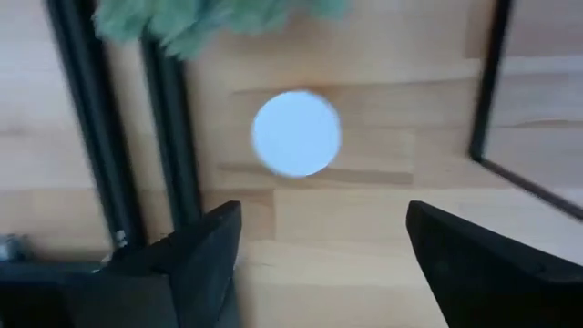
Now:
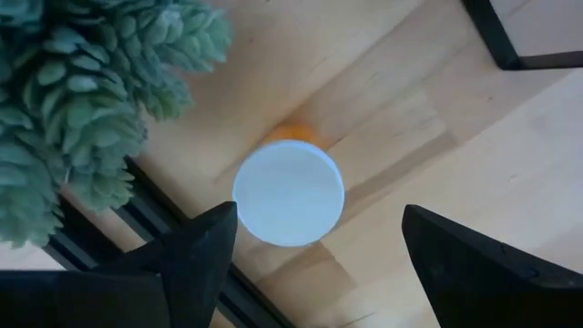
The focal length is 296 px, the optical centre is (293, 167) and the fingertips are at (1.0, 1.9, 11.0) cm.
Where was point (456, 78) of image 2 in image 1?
[438, 143]
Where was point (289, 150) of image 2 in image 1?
[317, 109]
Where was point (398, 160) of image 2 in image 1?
[368, 170]
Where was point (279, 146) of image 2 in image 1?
[314, 102]
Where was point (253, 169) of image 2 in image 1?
[285, 104]
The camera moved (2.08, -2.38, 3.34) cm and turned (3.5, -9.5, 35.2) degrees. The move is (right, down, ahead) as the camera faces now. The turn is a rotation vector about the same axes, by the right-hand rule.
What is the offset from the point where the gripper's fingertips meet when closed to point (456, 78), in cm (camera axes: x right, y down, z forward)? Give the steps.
In image 1: (438, 143)
Lens distortion: small
Corrected for the turn = (438, 143) rotated by (-3.5, 9.5, -35.2) degrees = (459, 58)
Disparity in y = 58 − 78 = -20 px
Pixels from centre = 58 − 167 = -109 px
Depth = (focal length × move down − pixels from centre × move ahead) / disparity = (296 × (-2.38) − (-109) × 3.34) / (-20) = (-704.48 − (-364.06)) / (-20) = -340.42 / (-20) = 17.0 cm
Right of the camera = (x − centre x) × depth / focal length = (456 − 293) × 17.0 / 296 = 9.4 cm
Down from the camera = (y − centre y) × depth / focal length = (78 − 167) × 17.0 / 296 = -5.1 cm
From the fingertips = (right, down, depth) − fingertips = (9.4, -5.1, 17.0) − (1.0, 1.9, 11.0) = (8.4, -7.0, 6.0) cm
Between the fingers? no
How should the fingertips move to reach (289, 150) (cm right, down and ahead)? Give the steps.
In image 1: (317, 109)
Lens distortion: small
Corrected for the turn = (317, 109) rotated by (-3.5, 9.5, -35.2) degrees = (331, 108)
Disparity in x = 331 − 289 = 42 px
Pixels from centre = 331 − 293 = 38 px
Depth = (focal length × move right − pixels from centre × move ahead) / disparity = (296 × 2.08 − 38 × 3.34) / 42 = (615.68 − 126.92) / 42 = 488.76 / 42 = 11.6 cm
Right of the camera = (x − centre x) × depth / focal length = (289 − 293) × 11.6 / 296 = -0.2 cm
Down from the camera = (y − centre y) × depth / focal length = (150 − 167) × 11.6 / 296 = -0.7 cm
From the fingertips = (right, down, depth) − fingertips = (-0.2, -0.7, 11.6) − (1.0, 1.9, 11.0) = (-1.2, -2.6, 0.6) cm
Between the fingers? no
